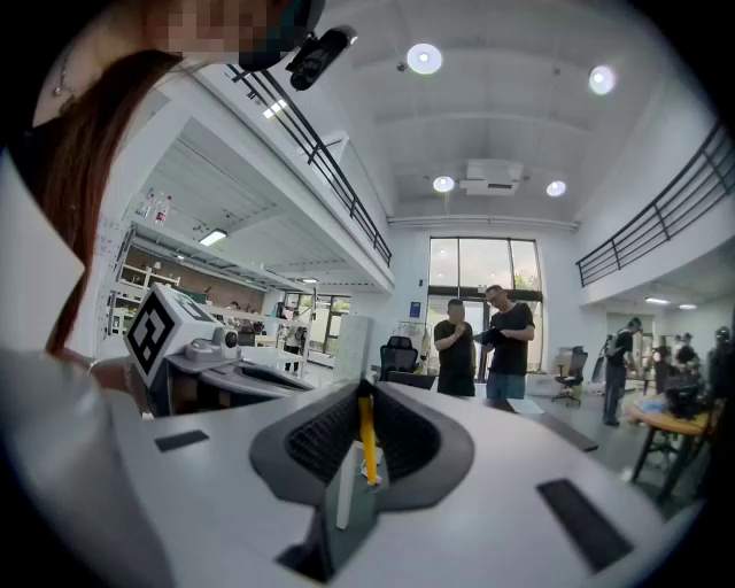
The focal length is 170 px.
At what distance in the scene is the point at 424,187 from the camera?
14.797 feet

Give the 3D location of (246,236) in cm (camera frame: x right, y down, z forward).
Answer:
(-221.7, -104.1, 266.7)

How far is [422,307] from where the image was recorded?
14.704 feet

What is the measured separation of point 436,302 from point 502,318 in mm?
3177

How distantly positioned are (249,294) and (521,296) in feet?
29.22

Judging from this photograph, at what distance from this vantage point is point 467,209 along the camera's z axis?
4349mm

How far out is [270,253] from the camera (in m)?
3.43

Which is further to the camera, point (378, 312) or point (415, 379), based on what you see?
point (378, 312)

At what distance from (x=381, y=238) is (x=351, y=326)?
2488 millimetres

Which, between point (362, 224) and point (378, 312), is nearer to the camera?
point (362, 224)

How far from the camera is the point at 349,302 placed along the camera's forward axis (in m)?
5.41

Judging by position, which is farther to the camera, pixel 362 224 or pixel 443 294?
pixel 443 294

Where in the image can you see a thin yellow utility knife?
[369,436]

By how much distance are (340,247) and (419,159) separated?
3.35 meters

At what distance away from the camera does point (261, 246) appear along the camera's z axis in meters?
3.09

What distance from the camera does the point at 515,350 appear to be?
1.22m

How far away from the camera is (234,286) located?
5.25 metres

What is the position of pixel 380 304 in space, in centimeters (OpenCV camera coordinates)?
(32.6, 32.1, 488.9)
